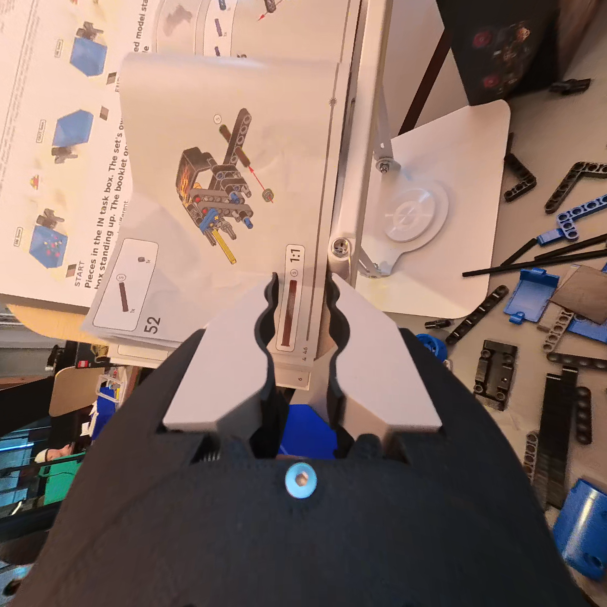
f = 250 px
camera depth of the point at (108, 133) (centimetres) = 16.5
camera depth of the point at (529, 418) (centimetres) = 20.5
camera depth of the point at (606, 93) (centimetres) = 19.8
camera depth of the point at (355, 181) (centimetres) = 13.9
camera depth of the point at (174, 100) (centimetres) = 14.0
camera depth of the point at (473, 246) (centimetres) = 24.8
